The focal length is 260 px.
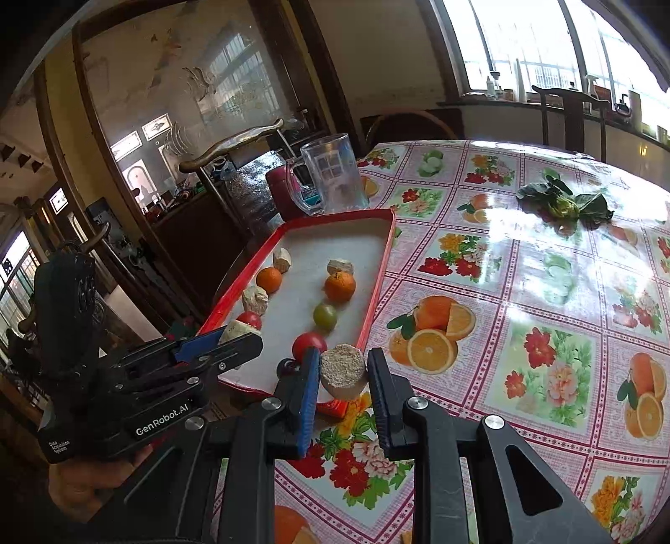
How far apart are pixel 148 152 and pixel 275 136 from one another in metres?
0.88

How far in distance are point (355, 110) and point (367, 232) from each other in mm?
1805

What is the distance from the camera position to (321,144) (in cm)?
34.9

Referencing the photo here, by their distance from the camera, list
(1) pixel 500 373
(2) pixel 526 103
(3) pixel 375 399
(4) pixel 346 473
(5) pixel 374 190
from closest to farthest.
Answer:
1. (3) pixel 375 399
2. (4) pixel 346 473
3. (1) pixel 500 373
4. (5) pixel 374 190
5. (2) pixel 526 103

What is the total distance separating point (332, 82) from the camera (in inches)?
54.73

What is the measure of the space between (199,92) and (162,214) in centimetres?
74.3

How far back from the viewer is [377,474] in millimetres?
151

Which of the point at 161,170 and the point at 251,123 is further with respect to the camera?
the point at 251,123

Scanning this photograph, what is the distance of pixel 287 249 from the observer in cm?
42.8

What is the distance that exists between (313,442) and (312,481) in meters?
0.04

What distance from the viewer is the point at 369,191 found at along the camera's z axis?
1.587 ft

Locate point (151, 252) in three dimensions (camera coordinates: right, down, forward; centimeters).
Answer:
(-93.0, -17.4, 100.1)

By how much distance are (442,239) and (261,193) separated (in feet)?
2.13

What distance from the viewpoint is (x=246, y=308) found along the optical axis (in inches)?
12.16

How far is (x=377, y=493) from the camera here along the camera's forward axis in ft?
0.46

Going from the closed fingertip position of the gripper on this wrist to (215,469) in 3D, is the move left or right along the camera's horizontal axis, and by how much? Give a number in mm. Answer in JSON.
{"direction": "left", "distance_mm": 42}

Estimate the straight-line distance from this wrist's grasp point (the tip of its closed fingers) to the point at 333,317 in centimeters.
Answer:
13.4

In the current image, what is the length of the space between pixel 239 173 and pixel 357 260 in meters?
0.61

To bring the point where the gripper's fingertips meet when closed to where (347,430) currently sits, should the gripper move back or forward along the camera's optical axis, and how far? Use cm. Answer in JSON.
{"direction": "forward", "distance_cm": 5.7}

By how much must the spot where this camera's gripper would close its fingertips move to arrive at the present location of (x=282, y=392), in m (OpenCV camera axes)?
(-0.023, 0.003, -0.041)

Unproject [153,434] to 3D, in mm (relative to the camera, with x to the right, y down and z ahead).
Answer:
(-91, 71, 85)

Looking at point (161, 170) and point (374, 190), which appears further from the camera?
point (161, 170)

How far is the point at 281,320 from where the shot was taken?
1.001 ft

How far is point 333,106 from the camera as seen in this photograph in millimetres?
1531

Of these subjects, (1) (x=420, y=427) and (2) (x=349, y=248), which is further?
(2) (x=349, y=248)

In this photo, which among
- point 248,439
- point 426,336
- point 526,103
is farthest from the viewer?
point 526,103

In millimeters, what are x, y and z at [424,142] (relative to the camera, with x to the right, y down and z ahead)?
(189, -331, 501)
